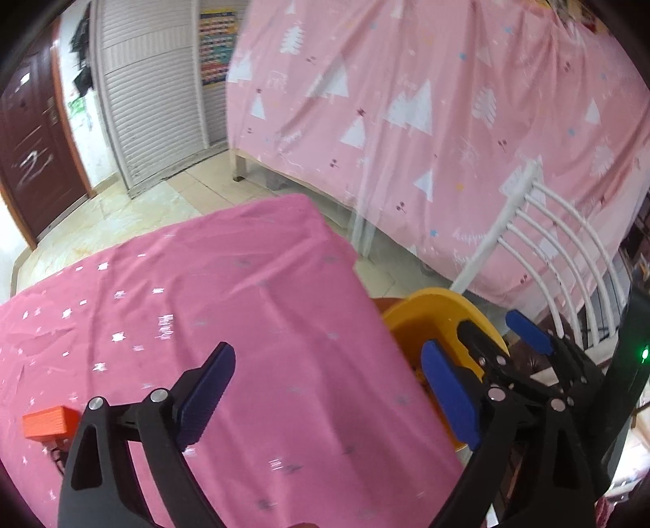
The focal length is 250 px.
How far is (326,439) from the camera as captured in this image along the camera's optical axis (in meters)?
0.135

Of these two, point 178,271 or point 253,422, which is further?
point 178,271

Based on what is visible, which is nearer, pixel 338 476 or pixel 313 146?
pixel 338 476

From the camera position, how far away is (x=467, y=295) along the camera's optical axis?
1.112m

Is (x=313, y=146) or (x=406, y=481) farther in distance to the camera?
(x=313, y=146)

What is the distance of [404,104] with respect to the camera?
74.2cm

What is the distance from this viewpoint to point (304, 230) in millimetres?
243

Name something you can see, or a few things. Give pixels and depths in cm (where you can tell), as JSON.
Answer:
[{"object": "bin", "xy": [430, 312], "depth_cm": 38.3}, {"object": "small orange block", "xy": [47, 420]}, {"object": "pink star-print tablecloth", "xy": [244, 308], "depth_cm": 18.6}]

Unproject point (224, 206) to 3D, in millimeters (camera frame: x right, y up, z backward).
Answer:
(-630, 430, -1403)

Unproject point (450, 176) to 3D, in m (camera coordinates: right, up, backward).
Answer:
(0.450, 0.367, -0.776)

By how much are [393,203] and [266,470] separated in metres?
0.976

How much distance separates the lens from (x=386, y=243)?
1.218 m

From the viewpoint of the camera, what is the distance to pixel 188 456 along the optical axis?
112mm

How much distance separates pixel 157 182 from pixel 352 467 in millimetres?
2136

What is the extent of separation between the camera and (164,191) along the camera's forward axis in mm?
1479

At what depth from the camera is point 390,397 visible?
0.510 ft

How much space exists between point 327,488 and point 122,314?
0.213m

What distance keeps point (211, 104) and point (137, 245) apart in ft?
6.582
